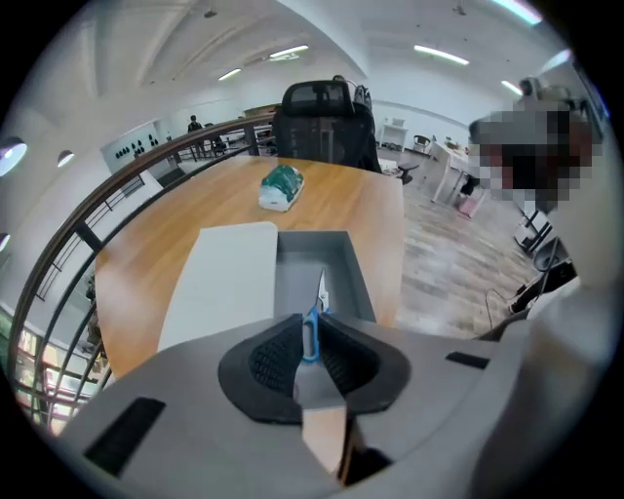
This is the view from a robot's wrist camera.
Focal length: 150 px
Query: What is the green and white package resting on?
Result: The wooden table
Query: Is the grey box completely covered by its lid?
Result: No, it's open
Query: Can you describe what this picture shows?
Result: A gripper holds blue-handled scissors over an open grey box on a wooden table, with a green and white package, a black chair and a large bright room beyond.
Query: Estimate, in the real 3D scene, the distance from the black office chair @ (328, 121) to the spot at (389, 123).
Result: 534.1 cm
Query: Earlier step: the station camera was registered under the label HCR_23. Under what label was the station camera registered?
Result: The station camera was registered under the label HCR_23.
